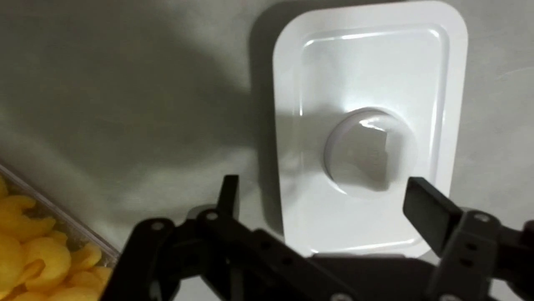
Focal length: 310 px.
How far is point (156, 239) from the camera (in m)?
0.10
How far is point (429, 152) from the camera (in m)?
0.21
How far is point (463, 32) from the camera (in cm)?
17.9
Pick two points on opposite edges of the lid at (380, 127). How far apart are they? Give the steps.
Actual size ≈ 12.3 cm
Edges: (275, 125), (458, 130)
Size in the image = √((458 - 275)² + (130 - 125)²) = 183 px
